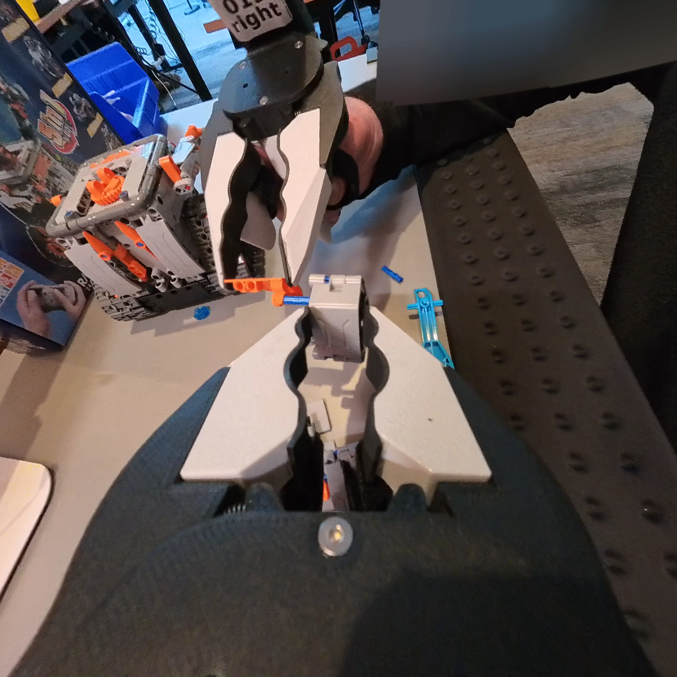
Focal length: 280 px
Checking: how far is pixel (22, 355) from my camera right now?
32.8 centimeters, roughly.
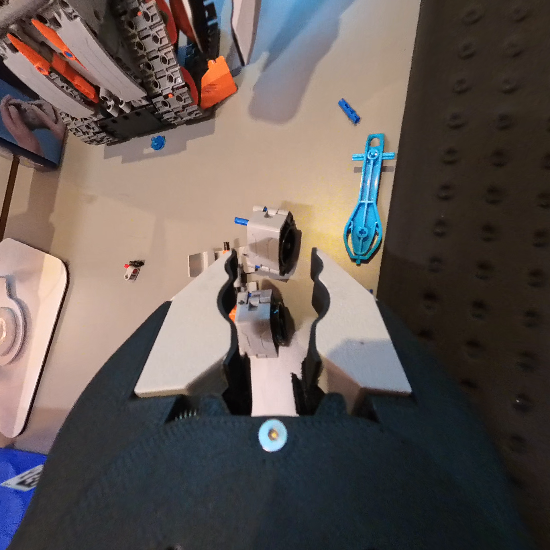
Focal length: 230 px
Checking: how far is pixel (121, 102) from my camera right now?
21.3 centimeters, roughly.
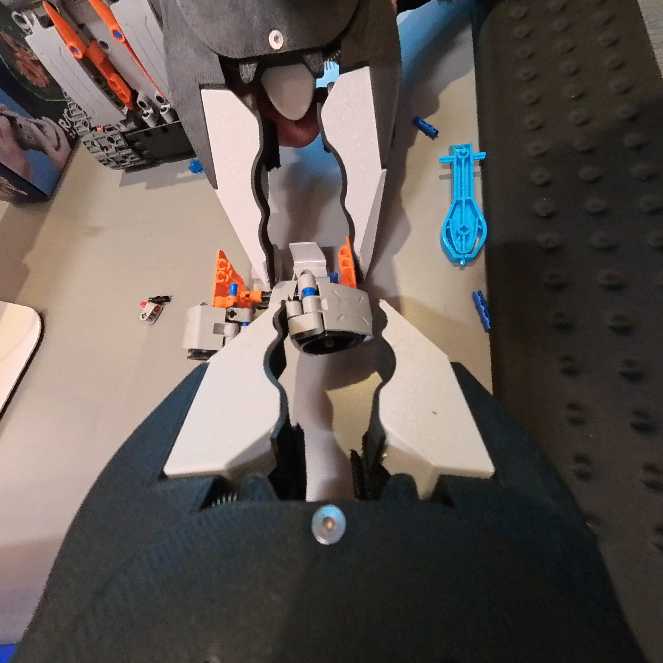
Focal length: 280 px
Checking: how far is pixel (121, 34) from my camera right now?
17.3 centimeters, roughly.
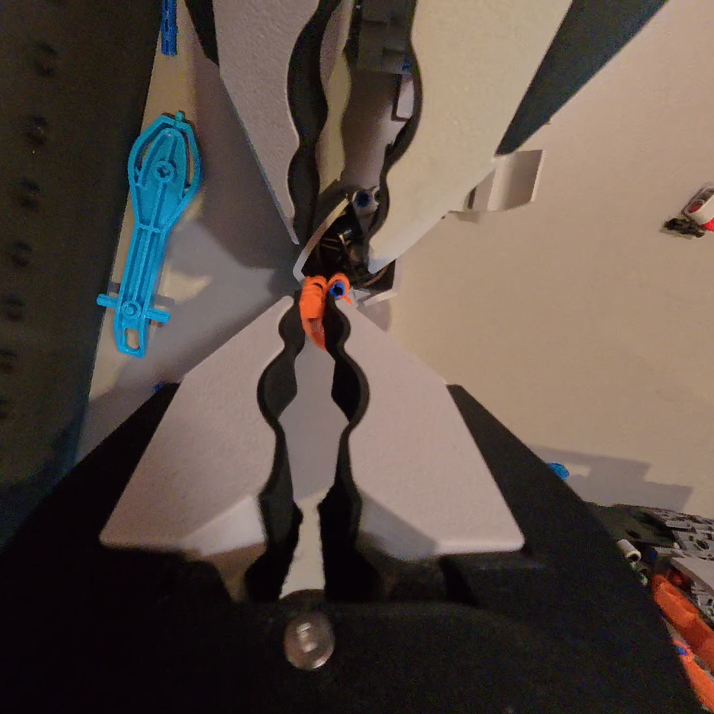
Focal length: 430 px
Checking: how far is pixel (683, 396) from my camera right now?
24.0 centimeters, roughly.
